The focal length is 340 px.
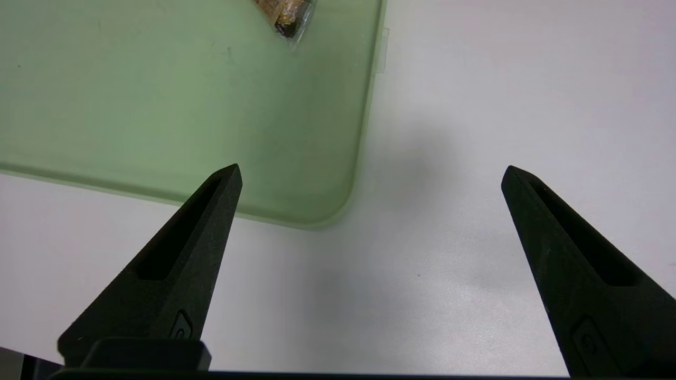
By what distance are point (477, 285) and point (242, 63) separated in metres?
0.220

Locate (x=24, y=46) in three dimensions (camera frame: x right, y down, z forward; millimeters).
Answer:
(-259, -119, 278)

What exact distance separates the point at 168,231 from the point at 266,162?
16.0cm

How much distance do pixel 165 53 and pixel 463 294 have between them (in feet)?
0.896

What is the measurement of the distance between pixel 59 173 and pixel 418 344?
30.2cm

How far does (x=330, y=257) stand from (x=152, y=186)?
0.475 ft

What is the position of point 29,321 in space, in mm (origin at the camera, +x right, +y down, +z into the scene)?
(-252, 105, 275)

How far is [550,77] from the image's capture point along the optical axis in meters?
0.212

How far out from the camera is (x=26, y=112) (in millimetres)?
277

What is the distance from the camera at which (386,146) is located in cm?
22.8

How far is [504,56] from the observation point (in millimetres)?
217

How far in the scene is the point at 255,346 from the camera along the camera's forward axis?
0.792ft

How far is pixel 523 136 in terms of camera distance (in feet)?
0.701

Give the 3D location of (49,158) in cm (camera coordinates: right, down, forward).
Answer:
(-23.4, -2.7, 27.2)

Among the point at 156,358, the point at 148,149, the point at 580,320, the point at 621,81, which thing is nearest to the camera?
the point at 156,358

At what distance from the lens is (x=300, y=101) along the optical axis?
237 millimetres

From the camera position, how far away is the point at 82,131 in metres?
0.267

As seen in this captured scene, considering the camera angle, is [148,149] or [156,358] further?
[148,149]

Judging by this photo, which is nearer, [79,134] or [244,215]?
[244,215]

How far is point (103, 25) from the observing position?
26.5cm

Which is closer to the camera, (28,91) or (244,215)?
(244,215)

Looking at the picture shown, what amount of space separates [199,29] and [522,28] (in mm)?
222

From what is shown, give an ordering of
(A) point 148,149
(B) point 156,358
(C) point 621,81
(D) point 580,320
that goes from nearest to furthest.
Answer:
(B) point 156,358, (D) point 580,320, (C) point 621,81, (A) point 148,149
